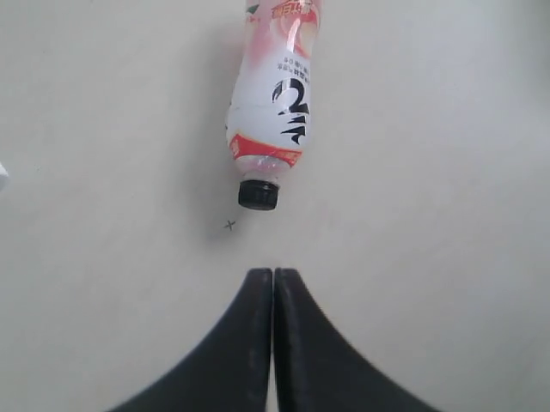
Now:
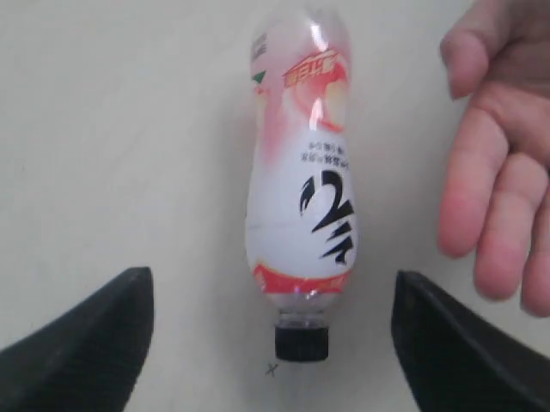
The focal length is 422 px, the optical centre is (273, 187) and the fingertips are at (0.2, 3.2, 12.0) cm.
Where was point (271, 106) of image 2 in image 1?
[260, 29]
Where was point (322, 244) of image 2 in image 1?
[284, 124]
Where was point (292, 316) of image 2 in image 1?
[255, 176]
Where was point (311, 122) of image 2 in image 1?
[288, 44]
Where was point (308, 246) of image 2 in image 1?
[275, 123]
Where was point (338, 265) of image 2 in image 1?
[293, 142]
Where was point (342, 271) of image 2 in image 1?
[295, 148]
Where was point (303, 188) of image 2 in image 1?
[276, 86]
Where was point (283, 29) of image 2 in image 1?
out of view
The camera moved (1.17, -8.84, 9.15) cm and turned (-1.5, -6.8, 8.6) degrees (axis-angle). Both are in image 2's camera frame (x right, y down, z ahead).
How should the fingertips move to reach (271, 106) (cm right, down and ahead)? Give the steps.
Match in image 1: (260, 29)
Lens distortion: small
Corrected for the turn = (260, 29) rotated by (1.5, 6.8, -8.6) degrees = (285, 16)
Shift in y = 16 - 106 = -90 px
Pixels from centre = 16 - 187 = -171 px
Depth = (focal length * move down - pixels from centre * move ahead) / shift = (422 * (-8.84) - (-171) * 9.15) / (-90) = (-3730.48 - (-1564.65)) / (-90) = -2165.83 / (-90) = 24.1 cm
Right of the camera = (x - centre x) * depth / focal length = (271 - 273) * 24.1 / 422 = -0.1 cm
Down from the camera = (y - centre y) * depth / focal length = (106 - 187) * 24.1 / 422 = -4.6 cm
Offset = (right, down, depth) - fingertips = (-0.1, -4.6, 24.1) - (0.2, 3.2, 12.0) = (-0.3, -7.8, 12.1) cm
Would closing now pinch that exact spot? no
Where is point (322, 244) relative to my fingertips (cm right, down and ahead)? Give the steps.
Match in image 1: (284, 124)
Lens distortion: small
Corrected for the turn = (284, 124) rotated by (1.5, 6.8, -8.6) degrees = (324, 107)
Shift in y = 107 - 244 = -137 px
Pixels from centre = 107 - 187 = -80 px
Depth = (focal length * move down - pixels from centre * move ahead) / shift = (422 * (-8.84) - (-80) * 9.15) / (-137) = (-3730.48 - (-732)) / (-137) = -2998.48 / (-137) = 21.9 cm
Right of the camera = (x - centre x) * depth / focal length = (322 - 273) * 21.9 / 422 = 2.5 cm
Down from the camera = (y - centre y) * depth / focal length = (244 - 187) * 21.9 / 422 = 3.0 cm
Offset = (right, down, depth) - fingertips = (2.5, 3.0, 21.9) - (0.2, 3.2, 12.0) = (2.3, -0.2, 9.9) cm
Would closing now pinch that exact spot? no
